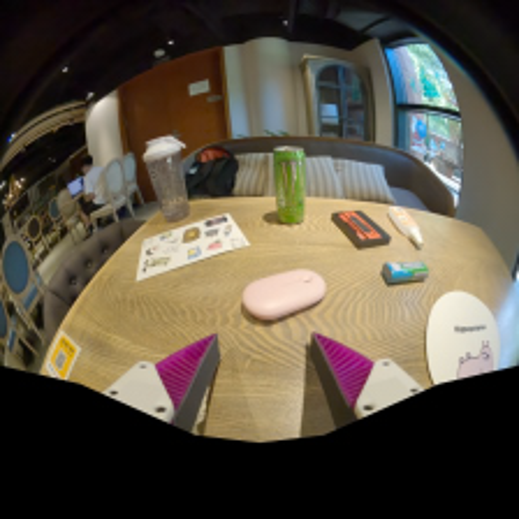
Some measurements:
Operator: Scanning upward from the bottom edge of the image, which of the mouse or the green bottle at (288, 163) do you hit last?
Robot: the green bottle
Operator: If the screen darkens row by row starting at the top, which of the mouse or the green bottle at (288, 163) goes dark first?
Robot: the green bottle
